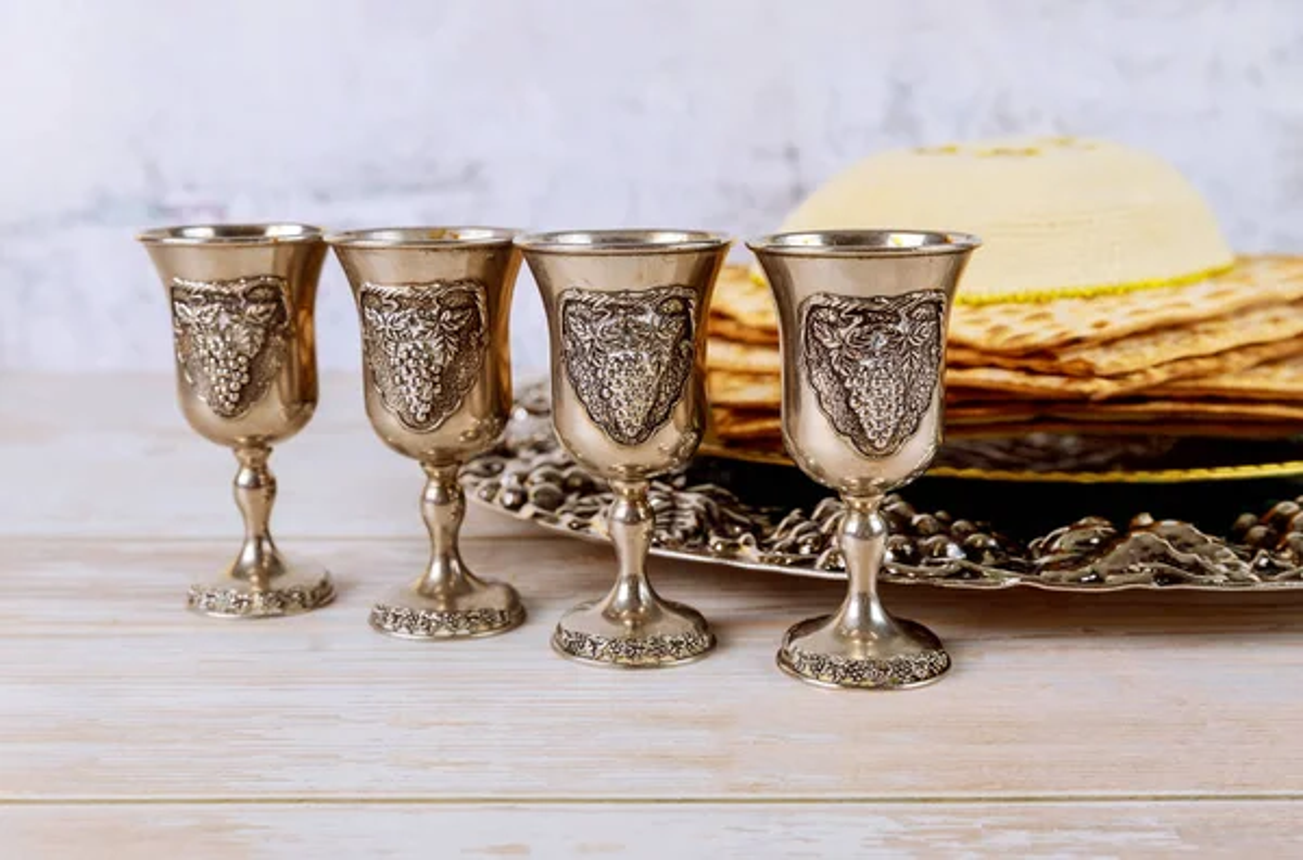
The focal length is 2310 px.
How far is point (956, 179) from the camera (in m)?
0.81
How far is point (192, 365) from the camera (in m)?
0.72
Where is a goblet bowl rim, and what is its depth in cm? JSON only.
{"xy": [865, 242], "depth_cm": 66.8}
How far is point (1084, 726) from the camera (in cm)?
61.7
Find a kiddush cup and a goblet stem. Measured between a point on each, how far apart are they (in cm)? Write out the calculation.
Kiddush cup: at (865, 418), depth ≈ 64.1 cm
Goblet stem: at (863, 622), depth ≈ 66.6 cm
Gap across the image ≈ 5.9 cm
Depth gap = 66.6 - 64.1 = 2.5 cm
Total distance = √(gap across the image² + depth gap²) = √(5.9² + 2.5²) = 6.4 cm
